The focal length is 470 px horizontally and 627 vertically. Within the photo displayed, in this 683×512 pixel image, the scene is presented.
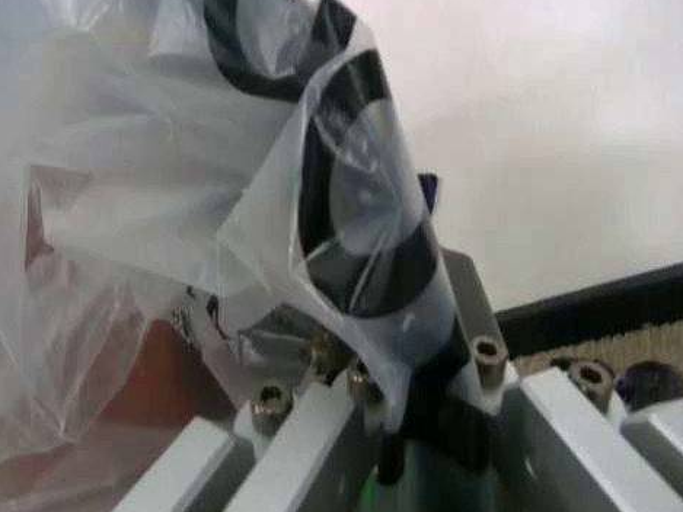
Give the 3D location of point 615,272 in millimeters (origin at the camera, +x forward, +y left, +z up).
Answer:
(451, -262, -12)

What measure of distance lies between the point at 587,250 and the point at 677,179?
8.5 cm

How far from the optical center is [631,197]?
415mm

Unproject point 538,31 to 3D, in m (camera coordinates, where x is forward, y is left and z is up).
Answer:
(0.368, -0.155, 0.133)

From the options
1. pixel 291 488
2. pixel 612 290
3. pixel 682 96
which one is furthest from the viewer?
pixel 612 290

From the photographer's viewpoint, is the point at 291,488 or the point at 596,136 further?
the point at 596,136

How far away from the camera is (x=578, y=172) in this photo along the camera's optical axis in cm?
41.4

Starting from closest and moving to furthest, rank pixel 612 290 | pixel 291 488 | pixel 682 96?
pixel 291 488 < pixel 682 96 < pixel 612 290

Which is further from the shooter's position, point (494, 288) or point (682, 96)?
point (494, 288)

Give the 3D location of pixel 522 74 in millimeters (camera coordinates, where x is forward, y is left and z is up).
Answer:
(386, -149, 112)

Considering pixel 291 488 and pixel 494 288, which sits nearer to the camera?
pixel 291 488

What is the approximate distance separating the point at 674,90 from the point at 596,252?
0.12m

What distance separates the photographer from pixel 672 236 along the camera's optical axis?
1.392 ft

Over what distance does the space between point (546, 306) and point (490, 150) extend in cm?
14.4

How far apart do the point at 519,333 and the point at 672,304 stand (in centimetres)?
14.0

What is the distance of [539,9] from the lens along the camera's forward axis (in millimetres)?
360

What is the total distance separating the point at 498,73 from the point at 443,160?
0.07 m

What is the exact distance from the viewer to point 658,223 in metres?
0.42

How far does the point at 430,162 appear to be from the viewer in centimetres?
43.5

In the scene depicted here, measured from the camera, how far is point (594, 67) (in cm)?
37.2

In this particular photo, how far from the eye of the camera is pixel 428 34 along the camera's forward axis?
38.4 cm

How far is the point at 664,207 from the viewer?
41.3 centimetres

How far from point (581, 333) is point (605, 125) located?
16.8 cm
